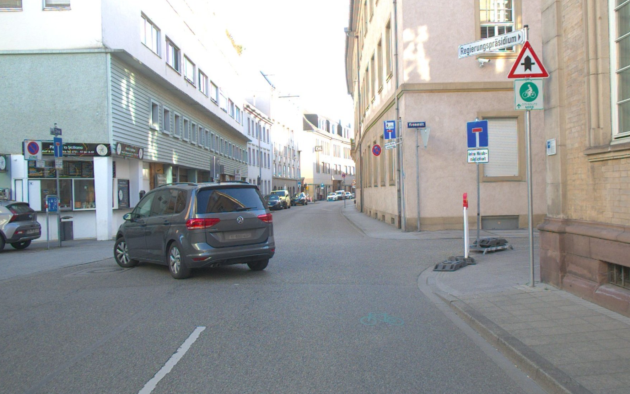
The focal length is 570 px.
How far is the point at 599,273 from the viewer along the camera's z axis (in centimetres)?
697

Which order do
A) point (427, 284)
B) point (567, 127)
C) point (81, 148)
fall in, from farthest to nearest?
1. point (81, 148)
2. point (427, 284)
3. point (567, 127)

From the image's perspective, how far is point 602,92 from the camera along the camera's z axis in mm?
7049

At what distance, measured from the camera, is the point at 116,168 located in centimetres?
2203

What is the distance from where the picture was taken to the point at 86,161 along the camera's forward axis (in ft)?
70.1

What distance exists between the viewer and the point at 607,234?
670 centimetres

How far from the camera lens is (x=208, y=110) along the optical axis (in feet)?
114

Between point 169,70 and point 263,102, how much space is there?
4344cm

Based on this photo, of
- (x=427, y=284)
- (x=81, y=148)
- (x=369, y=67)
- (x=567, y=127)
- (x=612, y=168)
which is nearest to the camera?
(x=612, y=168)

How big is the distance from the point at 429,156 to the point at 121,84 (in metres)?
11.4

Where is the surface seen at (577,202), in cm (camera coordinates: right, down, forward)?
(354, 7, 766)

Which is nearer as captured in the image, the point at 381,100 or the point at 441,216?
the point at 441,216

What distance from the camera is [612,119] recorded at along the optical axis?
7.01m

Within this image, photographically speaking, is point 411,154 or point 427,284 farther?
point 411,154

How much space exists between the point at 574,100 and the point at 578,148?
0.64 metres

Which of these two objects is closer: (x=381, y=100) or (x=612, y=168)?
(x=612, y=168)

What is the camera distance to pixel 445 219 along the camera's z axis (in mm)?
20348

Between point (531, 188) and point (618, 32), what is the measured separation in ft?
45.8

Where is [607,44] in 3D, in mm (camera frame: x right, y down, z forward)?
(3616, -1796, 7000)

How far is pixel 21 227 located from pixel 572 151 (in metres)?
15.0

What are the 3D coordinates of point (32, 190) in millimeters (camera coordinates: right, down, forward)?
(-9812, -234, 20168)

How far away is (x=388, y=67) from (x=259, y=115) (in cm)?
4001

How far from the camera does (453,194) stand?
2033cm
